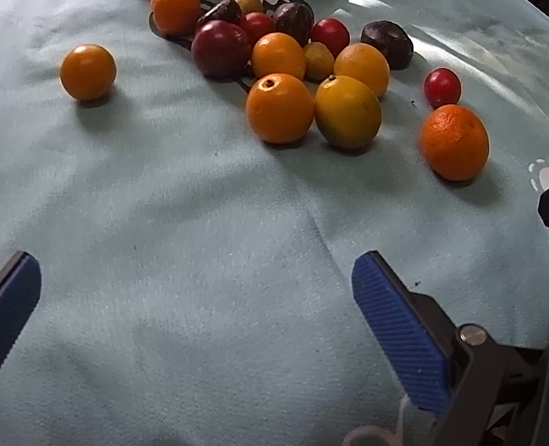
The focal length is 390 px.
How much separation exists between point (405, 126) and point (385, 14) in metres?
0.161

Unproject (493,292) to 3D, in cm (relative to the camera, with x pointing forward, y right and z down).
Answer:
(16.4, 10.7, 3.8)

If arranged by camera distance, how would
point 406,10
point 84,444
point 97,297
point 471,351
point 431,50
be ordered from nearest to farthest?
point 471,351 < point 84,444 < point 97,297 < point 431,50 < point 406,10

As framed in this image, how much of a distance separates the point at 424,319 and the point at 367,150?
148 millimetres

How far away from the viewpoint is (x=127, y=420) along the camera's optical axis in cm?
11.7

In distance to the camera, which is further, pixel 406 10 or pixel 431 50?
pixel 406 10

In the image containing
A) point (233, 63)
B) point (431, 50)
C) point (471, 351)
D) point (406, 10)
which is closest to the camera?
point (471, 351)

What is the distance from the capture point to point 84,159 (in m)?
0.191

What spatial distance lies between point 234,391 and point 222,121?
0.152 meters

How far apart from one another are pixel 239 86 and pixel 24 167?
0.145 metres

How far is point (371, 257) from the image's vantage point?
0.115m

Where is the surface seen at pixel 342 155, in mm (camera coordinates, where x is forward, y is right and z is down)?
(213, 39, -36)

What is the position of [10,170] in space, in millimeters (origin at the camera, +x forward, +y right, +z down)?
(178, -147, -24)

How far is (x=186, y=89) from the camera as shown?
0.766ft

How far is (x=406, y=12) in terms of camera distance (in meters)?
0.327

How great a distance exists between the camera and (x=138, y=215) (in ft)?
0.576

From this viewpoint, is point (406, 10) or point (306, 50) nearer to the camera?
point (306, 50)

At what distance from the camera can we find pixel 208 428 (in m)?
0.120

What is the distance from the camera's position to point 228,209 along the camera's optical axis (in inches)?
7.25

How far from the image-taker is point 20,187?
0.174 m

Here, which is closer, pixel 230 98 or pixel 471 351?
pixel 471 351

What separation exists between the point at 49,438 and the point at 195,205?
12.5 centimetres

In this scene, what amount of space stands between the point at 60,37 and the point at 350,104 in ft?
0.794
